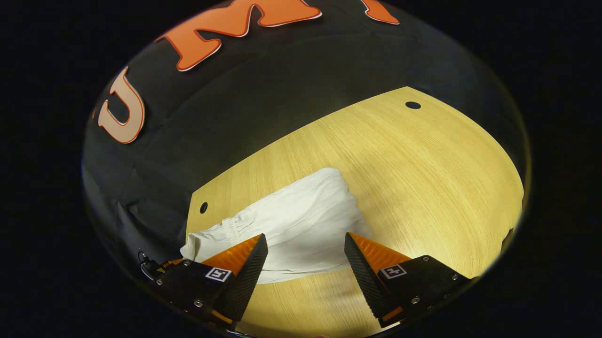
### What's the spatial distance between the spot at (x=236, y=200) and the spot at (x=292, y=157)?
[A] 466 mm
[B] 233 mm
[B] 233 mm

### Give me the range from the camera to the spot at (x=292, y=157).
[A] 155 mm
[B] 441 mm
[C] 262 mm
[B] 441 mm

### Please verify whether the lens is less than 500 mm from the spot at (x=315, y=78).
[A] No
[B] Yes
[B] Yes

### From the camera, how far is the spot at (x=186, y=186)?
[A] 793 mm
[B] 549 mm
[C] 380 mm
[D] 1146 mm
[B] 549 mm

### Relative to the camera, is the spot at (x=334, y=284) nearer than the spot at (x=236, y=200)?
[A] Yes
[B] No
[A] Yes

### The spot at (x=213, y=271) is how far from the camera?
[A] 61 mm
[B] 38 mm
[A] 61 mm

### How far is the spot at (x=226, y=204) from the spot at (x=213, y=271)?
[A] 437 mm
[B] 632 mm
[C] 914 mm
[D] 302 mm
[A] 437 mm

